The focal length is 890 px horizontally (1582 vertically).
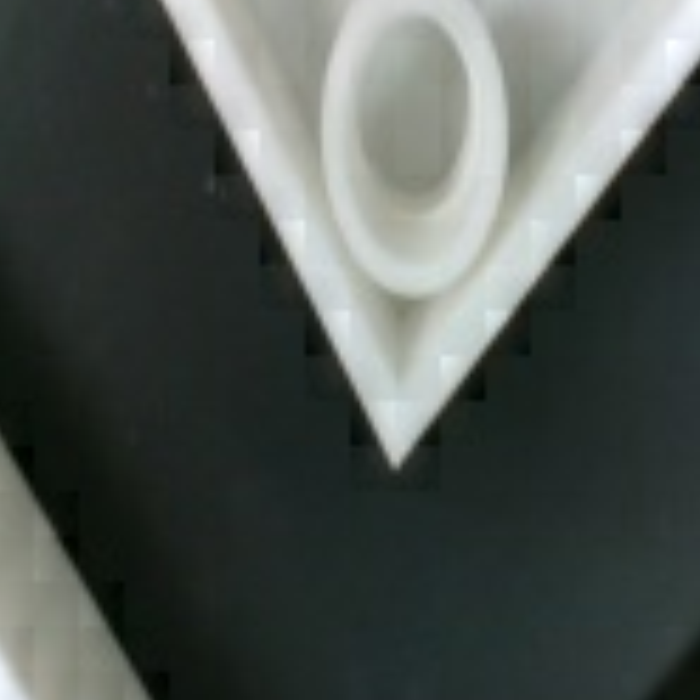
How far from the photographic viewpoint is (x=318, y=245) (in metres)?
0.157

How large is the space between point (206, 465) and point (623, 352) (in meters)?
0.091

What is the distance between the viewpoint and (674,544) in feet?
0.631

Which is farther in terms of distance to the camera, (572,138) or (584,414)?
(584,414)

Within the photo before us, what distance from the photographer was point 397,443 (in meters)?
0.161

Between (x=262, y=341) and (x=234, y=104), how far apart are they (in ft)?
0.141

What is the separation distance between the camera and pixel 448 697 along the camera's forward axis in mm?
202

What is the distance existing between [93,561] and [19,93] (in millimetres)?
58

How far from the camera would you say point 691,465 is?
0.620 ft

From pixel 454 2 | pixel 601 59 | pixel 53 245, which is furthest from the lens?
pixel 53 245

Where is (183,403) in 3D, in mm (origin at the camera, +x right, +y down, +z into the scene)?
(-35, 6, 195)

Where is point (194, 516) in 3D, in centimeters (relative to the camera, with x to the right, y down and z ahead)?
(-3.3, 2.0, 19.9)

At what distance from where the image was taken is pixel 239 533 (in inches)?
7.84

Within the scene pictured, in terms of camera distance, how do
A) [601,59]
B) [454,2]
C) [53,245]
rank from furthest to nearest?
[53,245] > [601,59] > [454,2]

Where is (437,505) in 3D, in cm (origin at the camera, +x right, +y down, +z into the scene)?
(1.9, 1.9, 19.5)

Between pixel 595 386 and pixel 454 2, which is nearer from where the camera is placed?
pixel 454 2

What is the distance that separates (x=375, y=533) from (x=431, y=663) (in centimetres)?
2.2

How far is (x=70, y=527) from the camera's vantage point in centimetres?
20.1

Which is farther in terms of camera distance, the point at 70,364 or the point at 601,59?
the point at 70,364

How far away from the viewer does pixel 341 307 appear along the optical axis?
0.520 feet

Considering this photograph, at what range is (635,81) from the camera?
148 millimetres

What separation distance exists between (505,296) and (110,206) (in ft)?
0.274

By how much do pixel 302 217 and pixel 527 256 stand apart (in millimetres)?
40
